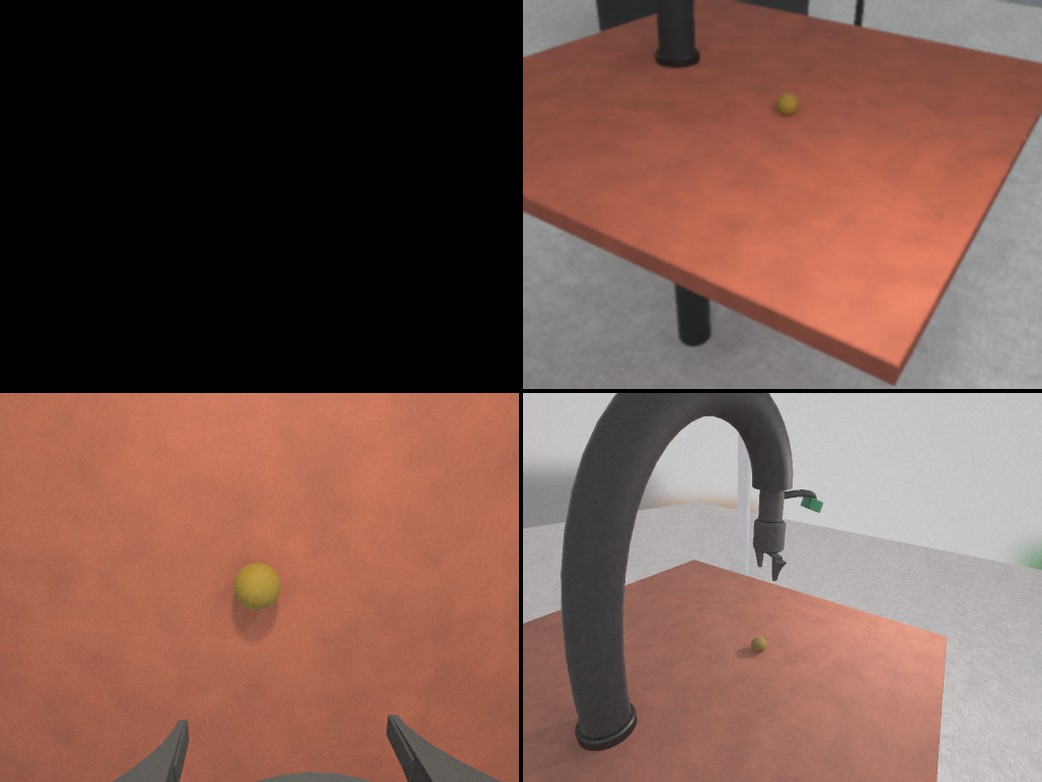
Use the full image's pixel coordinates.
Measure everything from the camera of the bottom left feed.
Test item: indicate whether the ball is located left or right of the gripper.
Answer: left
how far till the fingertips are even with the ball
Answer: 17.3 centimeters
